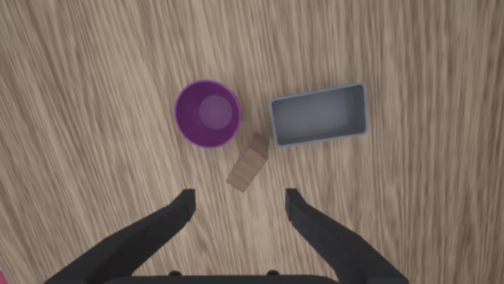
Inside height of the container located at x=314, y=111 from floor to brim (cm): 2.9
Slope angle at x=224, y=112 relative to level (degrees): 0
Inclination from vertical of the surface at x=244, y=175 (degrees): 90
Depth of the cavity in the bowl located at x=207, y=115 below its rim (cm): 3.8
